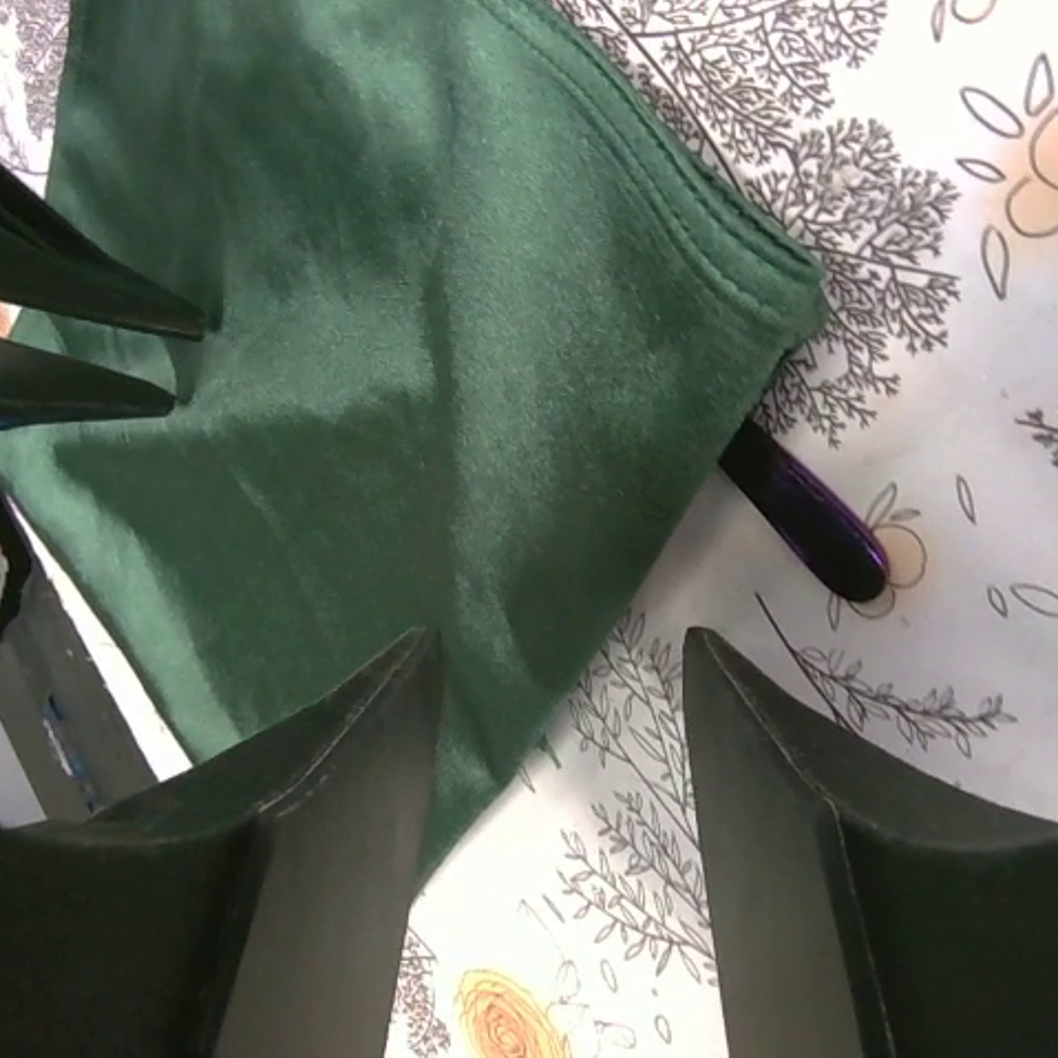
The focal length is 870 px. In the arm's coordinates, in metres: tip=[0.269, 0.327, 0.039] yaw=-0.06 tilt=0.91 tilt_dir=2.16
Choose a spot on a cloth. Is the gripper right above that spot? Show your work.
Cloth: pixel (506, 323)
Going straight down, the gripper lands at: (639, 617)
Gap right in the image ≈ -0.022 m
Gap up in the image ≈ 0.056 m
Image right, in the arm's axes = (cos(yaw), sin(yaw)) = (cos(-0.06), sin(-0.06)) = (0.998, -0.060)
Image up, in the arm's axes = (-sin(yaw), cos(yaw)) = (0.060, 0.998)
Move = gap right · image right + gap up · image up = -0.022 · (0.998, -0.060) + 0.056 · (0.060, 0.998) = (-0.019, 0.057) m
Goal = tip + move = (0.269, 0.327) + (-0.019, 0.057) = (0.250, 0.384) m
Length of the move = √((-0.019)² + 0.057²) = 0.060 m
Lined up (within 0.02 m)? 0.060 ≥ 0.02, so no
